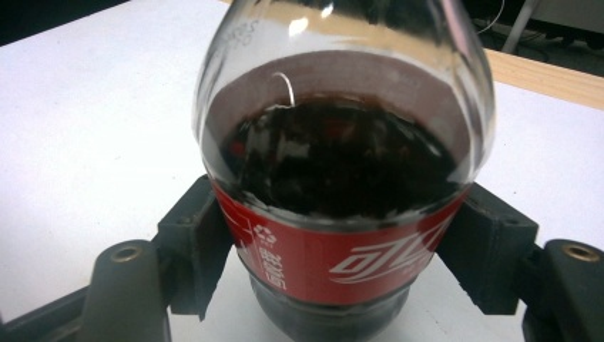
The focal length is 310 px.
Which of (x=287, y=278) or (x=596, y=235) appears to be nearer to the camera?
(x=287, y=278)

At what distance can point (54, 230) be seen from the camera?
169 mm

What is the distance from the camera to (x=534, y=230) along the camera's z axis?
0.224ft

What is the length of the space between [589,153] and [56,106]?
38.6 centimetres

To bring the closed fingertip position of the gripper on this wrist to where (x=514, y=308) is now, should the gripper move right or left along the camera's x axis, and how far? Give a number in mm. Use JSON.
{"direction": "right", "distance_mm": 44}

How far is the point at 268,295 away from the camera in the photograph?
89 mm

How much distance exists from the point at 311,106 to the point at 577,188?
0.187 meters

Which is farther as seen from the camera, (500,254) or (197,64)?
(197,64)

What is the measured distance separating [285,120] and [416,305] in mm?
111

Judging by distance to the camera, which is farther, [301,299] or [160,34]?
[160,34]

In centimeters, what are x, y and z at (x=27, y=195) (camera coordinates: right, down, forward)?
(-16.7, 1.6, 18.8)

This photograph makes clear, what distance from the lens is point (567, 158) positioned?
7.28 inches

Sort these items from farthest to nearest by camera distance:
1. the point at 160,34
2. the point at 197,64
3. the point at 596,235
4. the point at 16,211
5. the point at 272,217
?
the point at 160,34, the point at 197,64, the point at 16,211, the point at 596,235, the point at 272,217

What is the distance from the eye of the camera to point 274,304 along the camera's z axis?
0.090 m

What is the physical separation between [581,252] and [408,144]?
0.043 meters

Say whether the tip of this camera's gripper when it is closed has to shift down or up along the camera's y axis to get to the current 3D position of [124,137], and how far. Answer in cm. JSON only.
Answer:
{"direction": "up", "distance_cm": 3.0}

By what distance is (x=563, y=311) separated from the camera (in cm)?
5.3

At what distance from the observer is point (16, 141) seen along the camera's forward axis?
0.737 feet

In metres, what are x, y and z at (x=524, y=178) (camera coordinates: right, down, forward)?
(0.128, 0.005, 0.177)

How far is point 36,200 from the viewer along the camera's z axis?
0.185 metres

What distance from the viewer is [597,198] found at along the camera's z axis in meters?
0.165

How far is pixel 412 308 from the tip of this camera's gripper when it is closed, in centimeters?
6.8

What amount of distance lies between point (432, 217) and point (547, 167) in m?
0.168

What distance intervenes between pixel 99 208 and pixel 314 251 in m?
0.166

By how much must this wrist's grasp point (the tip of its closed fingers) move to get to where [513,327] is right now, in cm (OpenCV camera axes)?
(7.7, 5.7, 1.2)

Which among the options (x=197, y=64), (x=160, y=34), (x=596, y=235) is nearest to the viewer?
(x=596, y=235)

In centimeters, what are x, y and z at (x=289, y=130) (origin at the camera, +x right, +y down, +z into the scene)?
(-0.2, -0.8, 6.1)
